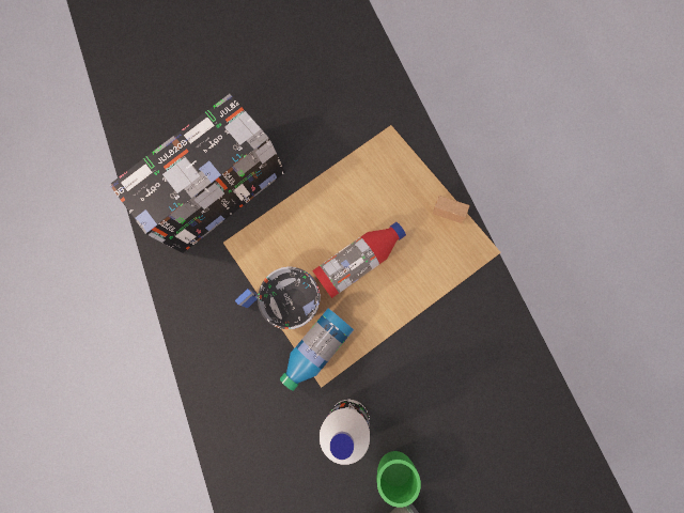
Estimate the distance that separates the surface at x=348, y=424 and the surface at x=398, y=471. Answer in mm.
Approximately 191 millimetres.
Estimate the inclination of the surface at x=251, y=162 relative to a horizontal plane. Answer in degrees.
Approximately 90°.
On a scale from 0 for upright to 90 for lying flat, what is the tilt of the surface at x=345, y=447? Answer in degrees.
Approximately 90°.
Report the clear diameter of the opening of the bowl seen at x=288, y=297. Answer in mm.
Approximately 99 millimetres.
